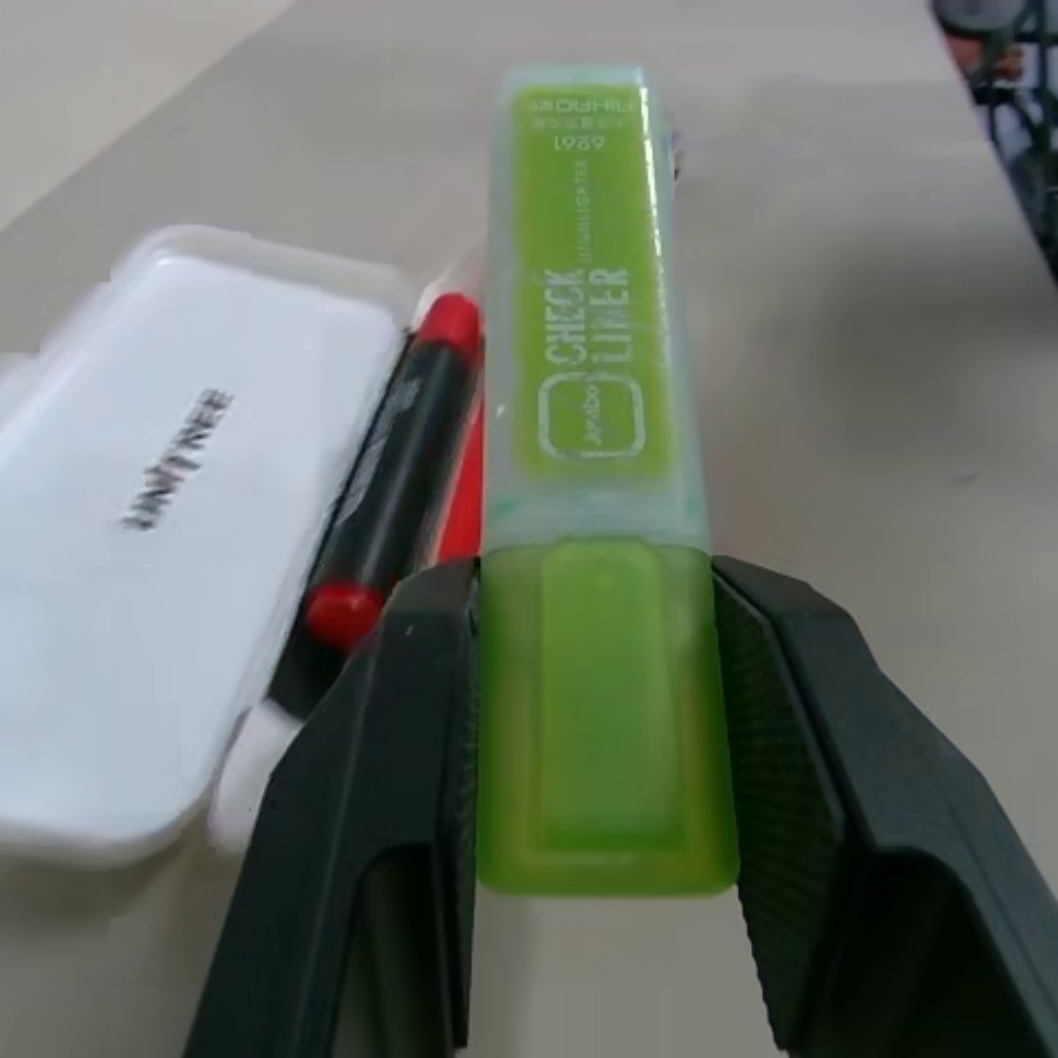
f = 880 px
breadth of the green marker seen at (605, 750):
2.3cm
